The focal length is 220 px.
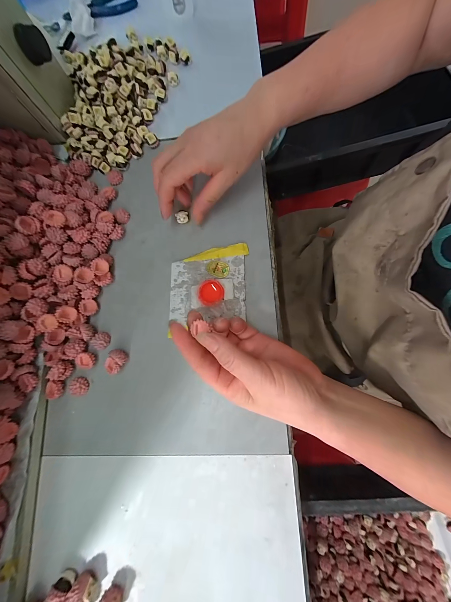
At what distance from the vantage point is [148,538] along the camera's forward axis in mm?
216

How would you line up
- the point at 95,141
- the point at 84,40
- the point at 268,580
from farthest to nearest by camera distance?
1. the point at 84,40
2. the point at 95,141
3. the point at 268,580

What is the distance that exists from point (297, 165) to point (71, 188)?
0.460 meters

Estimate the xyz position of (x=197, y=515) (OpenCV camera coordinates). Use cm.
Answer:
(-2.7, 21.1, 21.5)

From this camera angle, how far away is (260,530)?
21.2 cm

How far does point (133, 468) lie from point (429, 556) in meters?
0.612

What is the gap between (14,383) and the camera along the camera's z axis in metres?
0.236

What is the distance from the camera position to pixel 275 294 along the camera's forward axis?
0.261 m

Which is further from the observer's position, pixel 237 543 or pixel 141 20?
pixel 141 20

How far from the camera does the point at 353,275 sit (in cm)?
24.8

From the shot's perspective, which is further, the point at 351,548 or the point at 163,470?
the point at 351,548

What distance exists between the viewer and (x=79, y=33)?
0.362m

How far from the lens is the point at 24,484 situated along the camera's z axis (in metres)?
0.223

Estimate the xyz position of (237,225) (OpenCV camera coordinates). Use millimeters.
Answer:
(15, -95, 278)

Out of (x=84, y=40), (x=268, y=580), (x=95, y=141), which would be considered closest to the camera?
(x=268, y=580)

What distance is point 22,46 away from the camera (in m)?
0.253

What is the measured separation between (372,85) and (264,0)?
1.189 m

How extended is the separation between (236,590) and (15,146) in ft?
1.796

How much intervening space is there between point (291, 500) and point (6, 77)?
52.6cm

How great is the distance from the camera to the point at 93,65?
0.992 feet

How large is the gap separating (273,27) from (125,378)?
5.338 ft

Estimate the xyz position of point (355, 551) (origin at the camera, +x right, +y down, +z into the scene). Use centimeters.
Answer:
(23.4, 45.1, 39.5)
